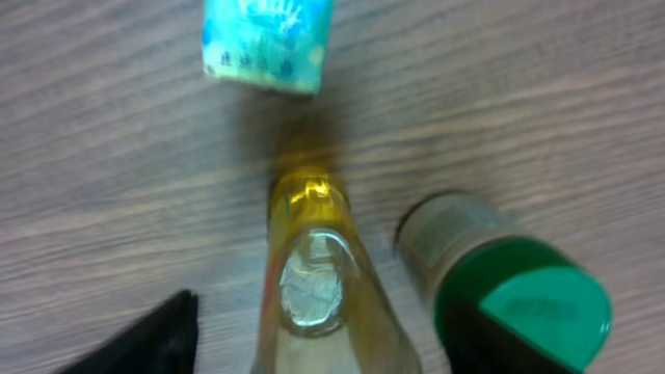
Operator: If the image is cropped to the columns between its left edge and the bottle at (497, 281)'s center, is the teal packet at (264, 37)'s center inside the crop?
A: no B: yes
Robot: B: yes
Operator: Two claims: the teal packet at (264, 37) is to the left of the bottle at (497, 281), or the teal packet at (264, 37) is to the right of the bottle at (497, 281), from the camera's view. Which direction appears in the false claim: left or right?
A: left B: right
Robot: B: right
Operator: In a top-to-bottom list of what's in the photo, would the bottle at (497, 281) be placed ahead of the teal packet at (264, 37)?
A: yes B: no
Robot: B: no
